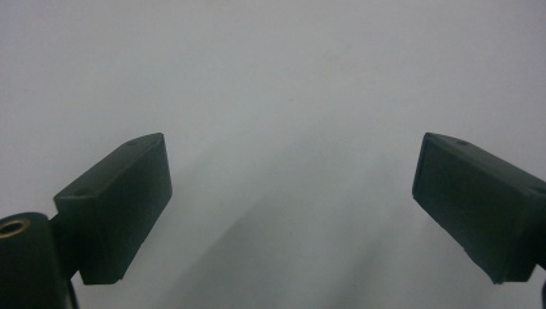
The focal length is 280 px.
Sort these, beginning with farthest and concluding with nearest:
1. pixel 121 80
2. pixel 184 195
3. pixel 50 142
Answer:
pixel 121 80, pixel 50 142, pixel 184 195

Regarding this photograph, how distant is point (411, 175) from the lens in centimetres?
13.0

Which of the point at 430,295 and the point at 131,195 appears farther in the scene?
the point at 430,295

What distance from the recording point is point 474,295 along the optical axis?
0.335ft

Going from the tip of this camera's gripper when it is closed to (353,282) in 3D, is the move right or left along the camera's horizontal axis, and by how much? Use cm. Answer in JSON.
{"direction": "right", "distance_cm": 2.1}

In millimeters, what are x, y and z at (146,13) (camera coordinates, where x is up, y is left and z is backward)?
(116, 104, -227)

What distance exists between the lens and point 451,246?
0.367 ft

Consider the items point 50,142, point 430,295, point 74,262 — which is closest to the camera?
point 74,262

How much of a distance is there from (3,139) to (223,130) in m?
0.128

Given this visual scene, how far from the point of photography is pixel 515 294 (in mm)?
102

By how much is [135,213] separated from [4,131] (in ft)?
0.495

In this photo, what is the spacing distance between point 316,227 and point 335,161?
0.035 m

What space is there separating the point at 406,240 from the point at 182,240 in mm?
94

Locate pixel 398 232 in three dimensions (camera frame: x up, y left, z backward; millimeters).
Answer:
(-32, -52, -116)

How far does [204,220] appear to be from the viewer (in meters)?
0.124

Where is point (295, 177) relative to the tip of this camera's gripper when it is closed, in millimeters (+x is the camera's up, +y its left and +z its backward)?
(-9, -1, -22)

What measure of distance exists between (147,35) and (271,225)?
17.6 cm

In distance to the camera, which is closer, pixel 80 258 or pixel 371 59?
pixel 80 258

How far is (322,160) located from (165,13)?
18.3 cm

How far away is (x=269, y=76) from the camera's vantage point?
0.568ft

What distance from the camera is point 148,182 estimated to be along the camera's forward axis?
0.273 feet

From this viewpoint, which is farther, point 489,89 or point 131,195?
point 489,89

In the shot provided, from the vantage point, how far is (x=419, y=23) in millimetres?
193

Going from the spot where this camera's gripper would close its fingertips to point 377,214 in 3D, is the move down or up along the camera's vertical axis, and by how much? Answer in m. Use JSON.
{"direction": "down", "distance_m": 0.024}

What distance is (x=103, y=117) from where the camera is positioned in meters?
0.164

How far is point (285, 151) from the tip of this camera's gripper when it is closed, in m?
0.031

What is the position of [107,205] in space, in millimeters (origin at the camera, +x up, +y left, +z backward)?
(-12, 38, -64)
